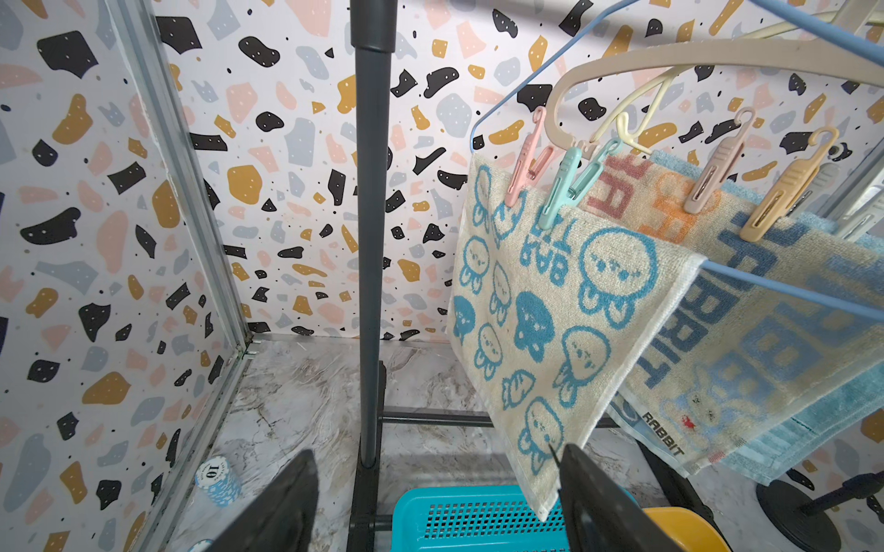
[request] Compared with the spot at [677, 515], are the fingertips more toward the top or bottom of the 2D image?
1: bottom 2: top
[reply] 2: top
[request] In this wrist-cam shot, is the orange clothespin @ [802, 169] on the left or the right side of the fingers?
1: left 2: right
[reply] 2: right
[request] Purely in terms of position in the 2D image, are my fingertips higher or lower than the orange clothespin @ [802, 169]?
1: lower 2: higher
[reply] 1: lower
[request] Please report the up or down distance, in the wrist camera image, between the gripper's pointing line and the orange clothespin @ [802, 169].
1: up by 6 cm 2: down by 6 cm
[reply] 1: up by 6 cm
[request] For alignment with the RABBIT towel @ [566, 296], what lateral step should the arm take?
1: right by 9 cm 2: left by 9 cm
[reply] 1: right by 9 cm
